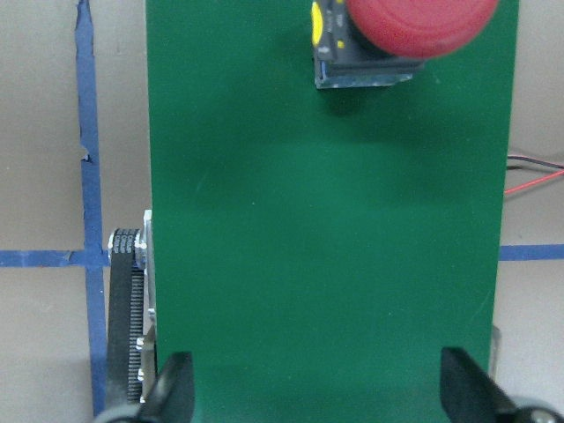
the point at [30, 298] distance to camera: 239mm
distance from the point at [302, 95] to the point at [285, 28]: 26mm
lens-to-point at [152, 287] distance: 173mm
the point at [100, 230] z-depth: 237mm
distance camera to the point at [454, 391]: 134mm
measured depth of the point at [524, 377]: 275mm
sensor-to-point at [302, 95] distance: 165mm
